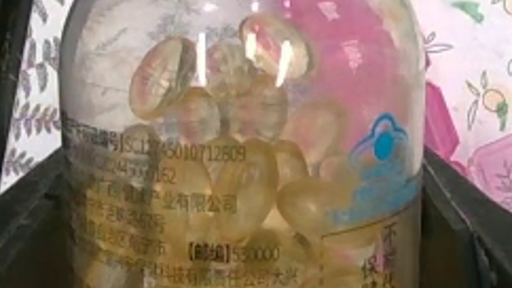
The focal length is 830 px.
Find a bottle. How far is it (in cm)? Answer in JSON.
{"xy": [244, 60], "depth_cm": 9.9}
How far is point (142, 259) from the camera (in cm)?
10.1
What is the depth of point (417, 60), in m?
0.11
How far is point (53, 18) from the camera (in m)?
0.33
